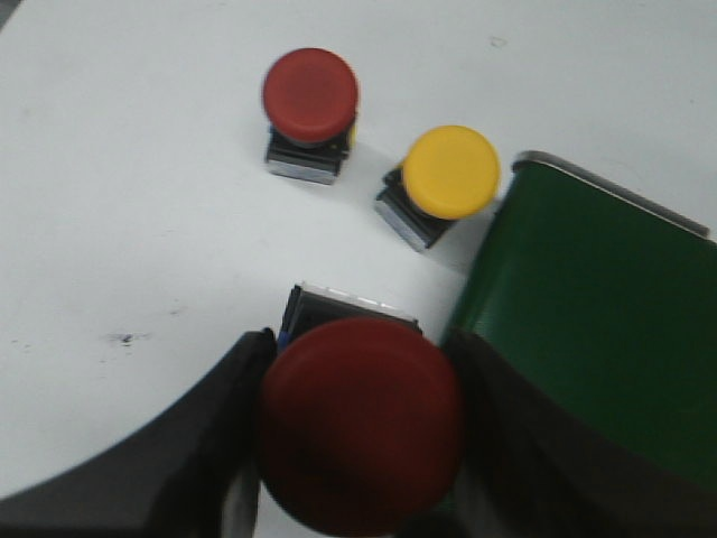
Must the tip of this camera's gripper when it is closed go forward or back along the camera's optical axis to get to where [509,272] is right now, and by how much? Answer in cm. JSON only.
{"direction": "forward", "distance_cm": 10.3}

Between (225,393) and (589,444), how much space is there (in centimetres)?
5.2

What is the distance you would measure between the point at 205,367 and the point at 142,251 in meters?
0.065

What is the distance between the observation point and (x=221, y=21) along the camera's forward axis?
0.299m

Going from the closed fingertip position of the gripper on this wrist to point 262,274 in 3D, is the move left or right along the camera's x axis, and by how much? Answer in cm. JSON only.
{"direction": "left", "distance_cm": 4.8}

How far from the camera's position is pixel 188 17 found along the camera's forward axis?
0.975ft

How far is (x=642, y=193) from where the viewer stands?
1.006ft

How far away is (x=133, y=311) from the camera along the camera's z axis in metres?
0.269

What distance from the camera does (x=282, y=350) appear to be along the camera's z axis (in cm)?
11.6

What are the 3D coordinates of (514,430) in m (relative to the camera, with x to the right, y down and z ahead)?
(0.021, 0.025, 0.076)

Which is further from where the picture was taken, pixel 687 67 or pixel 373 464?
pixel 687 67

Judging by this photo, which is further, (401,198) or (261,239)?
(261,239)

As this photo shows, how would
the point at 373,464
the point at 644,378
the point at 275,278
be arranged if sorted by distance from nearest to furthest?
1. the point at 373,464
2. the point at 644,378
3. the point at 275,278

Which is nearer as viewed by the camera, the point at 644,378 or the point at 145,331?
the point at 644,378

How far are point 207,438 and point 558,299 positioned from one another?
17.6cm

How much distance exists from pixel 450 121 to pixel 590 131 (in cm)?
7.9

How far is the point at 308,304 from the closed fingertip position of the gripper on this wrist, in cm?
4.6

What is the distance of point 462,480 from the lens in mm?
100

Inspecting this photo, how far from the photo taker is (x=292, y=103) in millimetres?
215

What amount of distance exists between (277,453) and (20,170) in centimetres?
24.6

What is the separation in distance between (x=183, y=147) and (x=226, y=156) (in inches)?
0.88

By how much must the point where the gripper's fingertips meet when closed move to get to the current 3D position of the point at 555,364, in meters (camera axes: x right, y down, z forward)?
(0.076, 0.013, 0.098)

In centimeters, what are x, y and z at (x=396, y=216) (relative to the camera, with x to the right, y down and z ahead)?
(1.8, -1.4, 27.0)

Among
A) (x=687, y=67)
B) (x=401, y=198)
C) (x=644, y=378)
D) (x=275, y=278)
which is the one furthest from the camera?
(x=687, y=67)

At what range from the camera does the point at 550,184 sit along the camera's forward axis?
226mm

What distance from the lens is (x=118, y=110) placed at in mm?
285

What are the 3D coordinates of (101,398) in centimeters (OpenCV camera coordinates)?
(-12.1, 7.1, 26.1)
